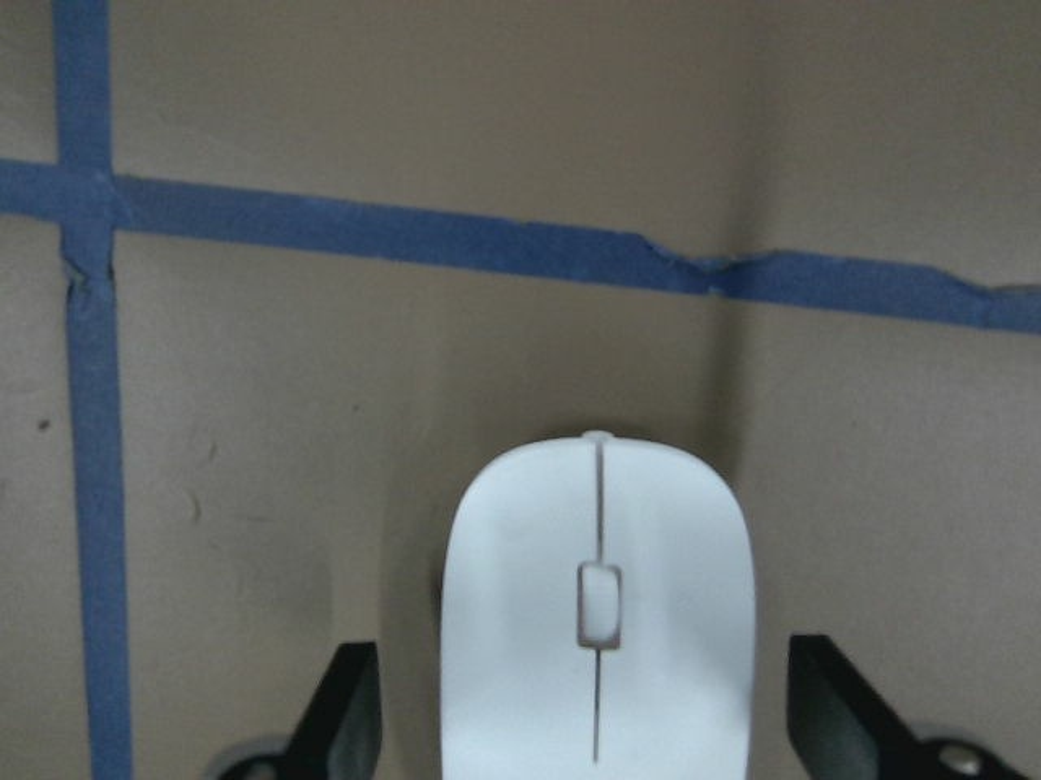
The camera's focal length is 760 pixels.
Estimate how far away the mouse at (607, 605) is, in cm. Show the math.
True size ≈ 5.6 cm
Endpoints: (443, 605), (753, 605)
Size in pixels = 753 - 443 = 310 px
Distance from the camera = focal length · true size / size in pixels = 760 · 5.6 / 310 = 13.7 cm
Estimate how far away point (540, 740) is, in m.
0.14
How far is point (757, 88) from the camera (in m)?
0.13
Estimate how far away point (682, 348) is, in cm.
14.4
